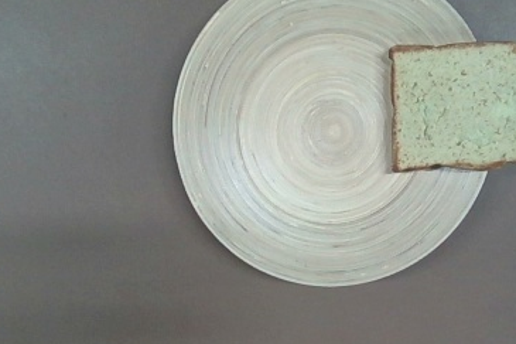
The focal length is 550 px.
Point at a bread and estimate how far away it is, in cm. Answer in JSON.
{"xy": [475, 105], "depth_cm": 48.7}
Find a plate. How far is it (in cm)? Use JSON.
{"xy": [283, 112], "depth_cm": 54.1}
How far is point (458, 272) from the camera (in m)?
0.581
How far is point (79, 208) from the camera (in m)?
0.579
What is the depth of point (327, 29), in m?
0.513
